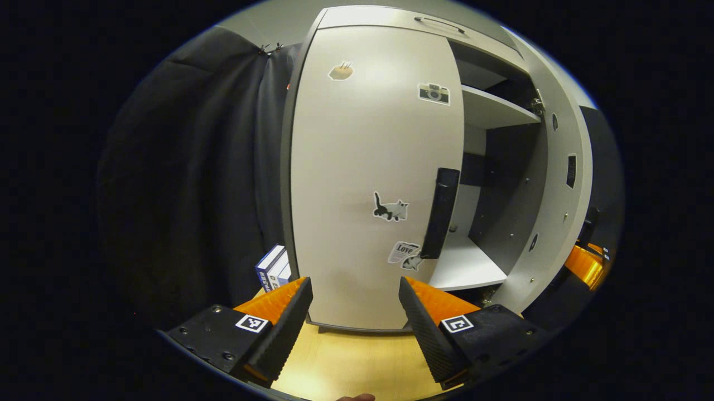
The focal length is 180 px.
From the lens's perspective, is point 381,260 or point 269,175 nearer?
point 381,260

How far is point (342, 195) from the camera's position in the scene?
10.09 inches

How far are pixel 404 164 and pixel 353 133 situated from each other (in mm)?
85

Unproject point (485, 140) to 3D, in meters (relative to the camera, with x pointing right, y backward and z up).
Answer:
(0.440, -0.460, 0.241)

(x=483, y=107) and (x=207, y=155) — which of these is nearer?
(x=483, y=107)

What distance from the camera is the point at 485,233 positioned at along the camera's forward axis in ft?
1.506

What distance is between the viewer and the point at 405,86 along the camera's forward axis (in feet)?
0.649

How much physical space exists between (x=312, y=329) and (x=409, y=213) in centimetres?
63.3

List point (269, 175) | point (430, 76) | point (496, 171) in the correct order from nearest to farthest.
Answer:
point (430, 76)
point (496, 171)
point (269, 175)

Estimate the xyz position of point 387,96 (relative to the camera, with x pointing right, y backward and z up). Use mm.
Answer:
(43, -207, 170)

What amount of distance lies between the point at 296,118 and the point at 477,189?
1.939 feet

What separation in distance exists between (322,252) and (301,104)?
276 millimetres

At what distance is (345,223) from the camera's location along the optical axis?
10.63 inches

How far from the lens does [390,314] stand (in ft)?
1.146

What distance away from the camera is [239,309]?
0.233 ft

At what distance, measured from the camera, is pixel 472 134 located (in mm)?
465

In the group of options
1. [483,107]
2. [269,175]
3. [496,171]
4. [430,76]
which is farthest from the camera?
[269,175]

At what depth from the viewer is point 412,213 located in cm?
25.4

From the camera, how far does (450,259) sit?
1.426ft

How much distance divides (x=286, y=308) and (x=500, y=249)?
1.758ft

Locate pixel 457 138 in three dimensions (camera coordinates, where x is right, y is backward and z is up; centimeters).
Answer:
(14.4, -21.1, 10.4)

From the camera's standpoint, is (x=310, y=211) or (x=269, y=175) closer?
(x=310, y=211)

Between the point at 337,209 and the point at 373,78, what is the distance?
0.762 feet
